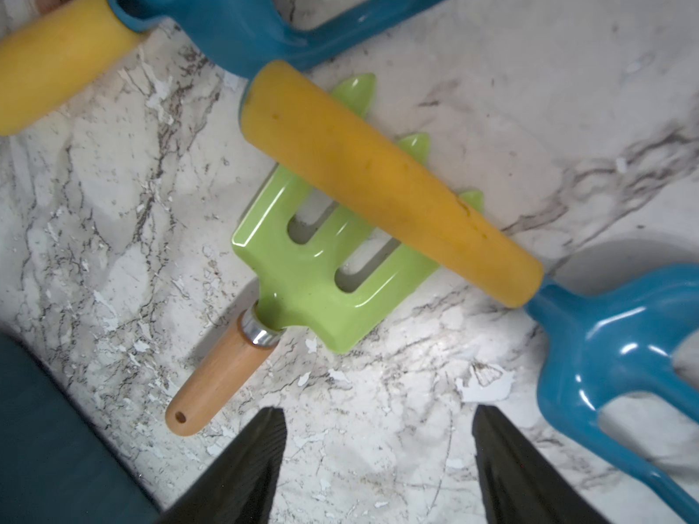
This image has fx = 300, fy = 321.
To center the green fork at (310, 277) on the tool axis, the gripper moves 0.026 metres left and 0.026 metres up.
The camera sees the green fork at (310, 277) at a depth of 0.124 metres.
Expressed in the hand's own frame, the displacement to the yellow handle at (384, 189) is 0.004 metres right, 0.067 metres up and 0.020 metres forward.
